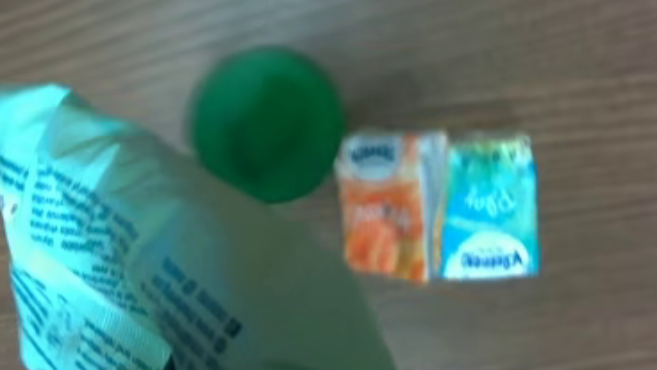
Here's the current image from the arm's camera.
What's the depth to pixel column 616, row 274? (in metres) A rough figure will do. Roughly 0.35 meters from the viewpoint.
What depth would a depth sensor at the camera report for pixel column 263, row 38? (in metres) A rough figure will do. Roughly 0.31 meters.
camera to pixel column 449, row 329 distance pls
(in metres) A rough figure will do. I'd say 0.35 meters.
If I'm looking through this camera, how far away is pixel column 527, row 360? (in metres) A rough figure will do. Roughly 0.36 meters from the viewpoint.
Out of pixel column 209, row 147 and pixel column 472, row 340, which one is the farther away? It would be pixel column 472, row 340.
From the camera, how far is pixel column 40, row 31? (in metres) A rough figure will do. It's 0.30 meters away.
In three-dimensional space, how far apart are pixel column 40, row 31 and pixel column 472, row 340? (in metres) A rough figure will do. Around 0.30 meters.
